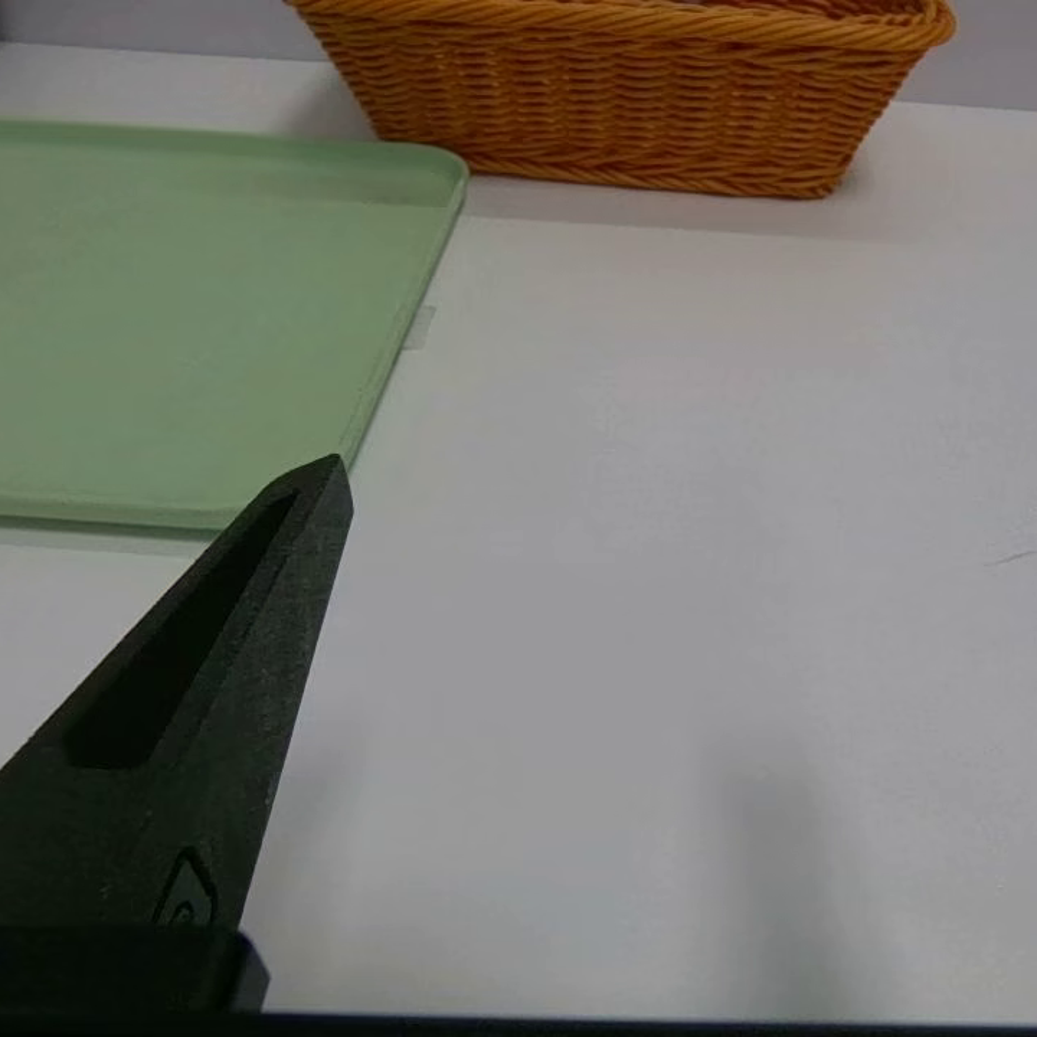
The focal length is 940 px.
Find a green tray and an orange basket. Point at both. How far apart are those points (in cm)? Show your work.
Green tray: pixel (48, 321), depth ≈ 33.6 cm
Orange basket: pixel (720, 95), depth ≈ 40.4 cm
Gap in the image plane ≈ 27.5 cm
Depth gap = 40.4 - 33.6 = 6.8 cm
Distance = √(gap in the image plane² + depth gap²) = √(27.5² + 6.8²) = 28.3 cm
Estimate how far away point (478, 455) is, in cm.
29.3
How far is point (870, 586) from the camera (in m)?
0.260
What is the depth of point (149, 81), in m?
0.535
